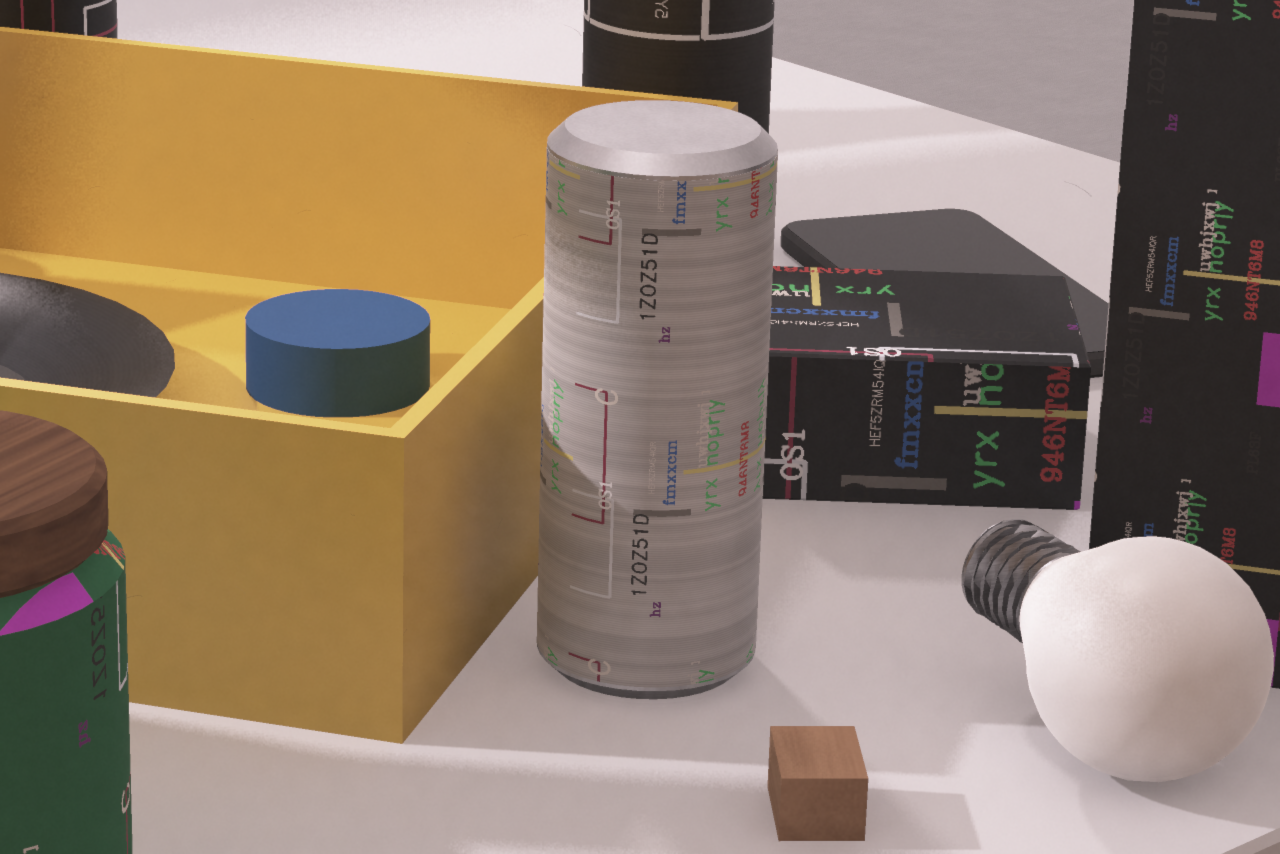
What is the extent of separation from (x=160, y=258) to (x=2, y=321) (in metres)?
0.094

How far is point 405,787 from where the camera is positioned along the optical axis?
2.548 ft

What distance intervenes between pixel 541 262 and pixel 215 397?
12.4cm

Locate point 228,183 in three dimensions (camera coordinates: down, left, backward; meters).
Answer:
(-0.076, 0.129, -1.092)

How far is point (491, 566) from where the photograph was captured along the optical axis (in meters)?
0.849

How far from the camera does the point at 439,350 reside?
1042 millimetres

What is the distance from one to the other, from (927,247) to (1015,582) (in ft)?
1.098

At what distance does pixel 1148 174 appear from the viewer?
2.640 feet

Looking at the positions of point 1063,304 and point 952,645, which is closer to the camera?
point 952,645

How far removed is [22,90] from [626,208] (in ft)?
1.247

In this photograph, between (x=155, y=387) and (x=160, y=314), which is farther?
(x=160, y=314)

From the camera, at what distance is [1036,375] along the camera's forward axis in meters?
0.930

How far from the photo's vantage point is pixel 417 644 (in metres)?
0.799

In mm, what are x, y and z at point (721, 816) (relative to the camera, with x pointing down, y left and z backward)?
(86, -18, -768)

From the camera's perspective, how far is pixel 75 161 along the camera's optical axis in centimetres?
110.4

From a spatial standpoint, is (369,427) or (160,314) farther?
(160,314)

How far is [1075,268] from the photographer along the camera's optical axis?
3.755 ft
